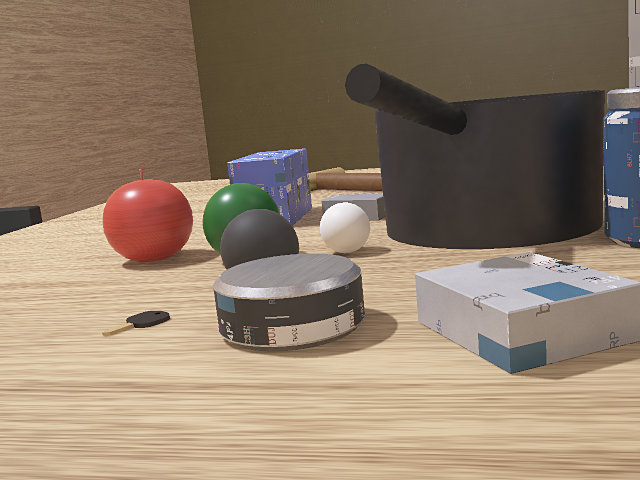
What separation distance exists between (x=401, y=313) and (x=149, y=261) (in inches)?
11.39

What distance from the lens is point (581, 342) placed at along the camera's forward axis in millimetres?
313

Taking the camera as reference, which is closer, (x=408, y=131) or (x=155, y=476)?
(x=155, y=476)

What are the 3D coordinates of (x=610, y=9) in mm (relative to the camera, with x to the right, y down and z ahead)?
(1267, -1005, 2963)

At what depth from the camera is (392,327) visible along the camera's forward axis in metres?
0.380

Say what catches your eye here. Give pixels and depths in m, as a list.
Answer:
- pot (485, 164): 0.529 m

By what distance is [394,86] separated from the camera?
395mm

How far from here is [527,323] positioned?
301 mm

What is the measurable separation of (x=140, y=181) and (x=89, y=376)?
287 millimetres

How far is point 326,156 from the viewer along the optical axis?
3716 millimetres

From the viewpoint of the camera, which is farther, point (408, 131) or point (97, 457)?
point (408, 131)

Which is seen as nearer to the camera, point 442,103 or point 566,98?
point 442,103

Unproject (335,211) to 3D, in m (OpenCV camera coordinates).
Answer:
(0.013, -0.024, 0.561)

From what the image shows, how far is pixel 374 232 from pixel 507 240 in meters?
0.151

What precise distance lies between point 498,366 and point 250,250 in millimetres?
205

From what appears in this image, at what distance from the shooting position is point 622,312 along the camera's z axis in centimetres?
31.9

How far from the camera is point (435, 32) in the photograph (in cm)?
331.4

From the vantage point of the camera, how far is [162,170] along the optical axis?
145.05 inches
